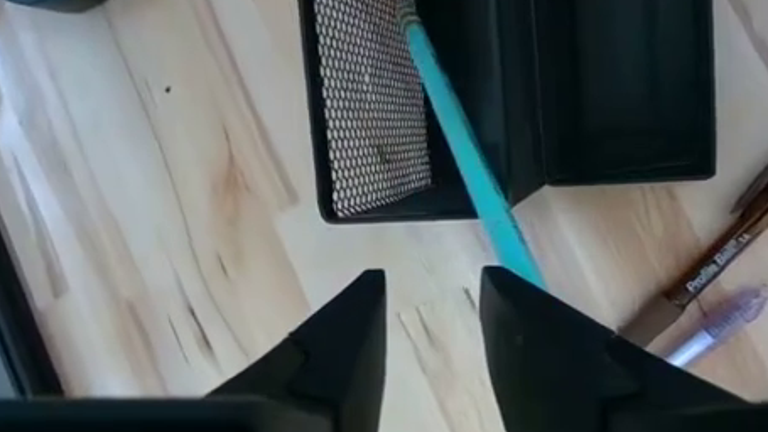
In which horizontal direction in the image must the purple pen seen at <713, 333> be moved to line up with the gripper?
=> left
Would a 0.03m advance of the gripper push its fingertips past the spot where they're even with the purple pen seen at <713, 333>?
=> no
